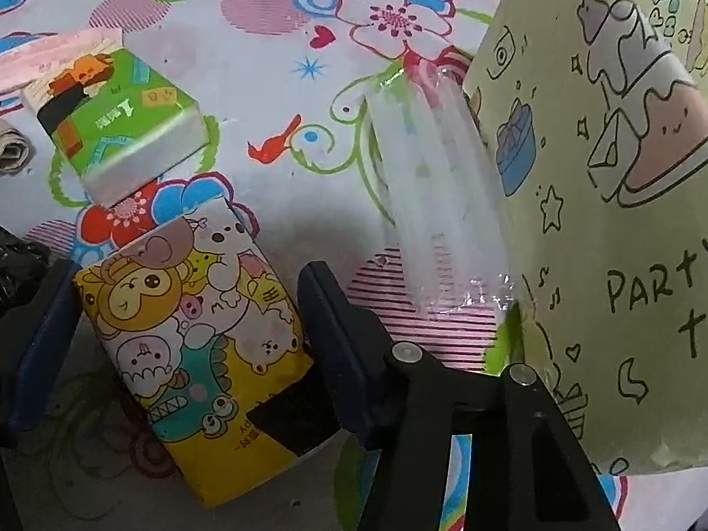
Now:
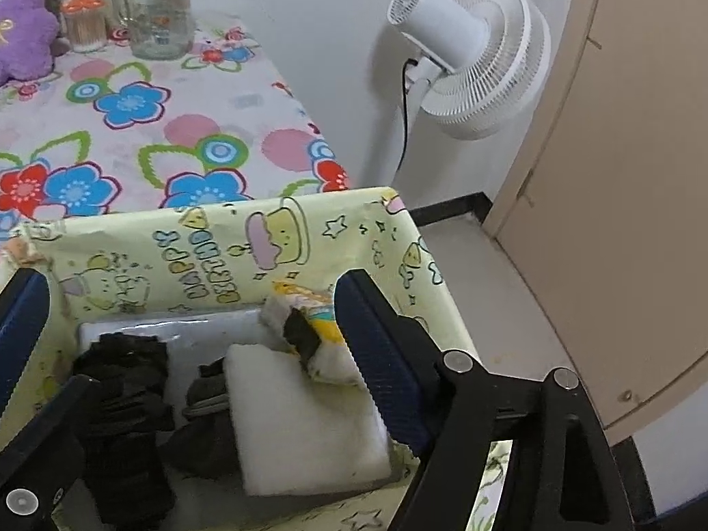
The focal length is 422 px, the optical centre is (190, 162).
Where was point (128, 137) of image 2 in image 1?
out of view
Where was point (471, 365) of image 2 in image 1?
on the gripper
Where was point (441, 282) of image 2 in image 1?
out of view
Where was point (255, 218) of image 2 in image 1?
[701, 3]
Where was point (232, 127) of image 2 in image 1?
out of view
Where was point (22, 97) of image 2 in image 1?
out of view
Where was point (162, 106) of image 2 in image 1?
out of view
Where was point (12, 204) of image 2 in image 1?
out of view
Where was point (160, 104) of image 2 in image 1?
out of view
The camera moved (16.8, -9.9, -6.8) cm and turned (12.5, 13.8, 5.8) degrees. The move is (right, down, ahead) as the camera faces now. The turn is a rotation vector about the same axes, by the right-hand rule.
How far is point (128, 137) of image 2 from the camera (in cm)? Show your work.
Same point in image 1: out of view, so can't triangulate
Depth by eye ~ 41.0 cm
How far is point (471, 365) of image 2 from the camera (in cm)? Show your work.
Same point in image 1: it moves with the camera, so can't triangulate
Depth by eye ~ 6.4 cm
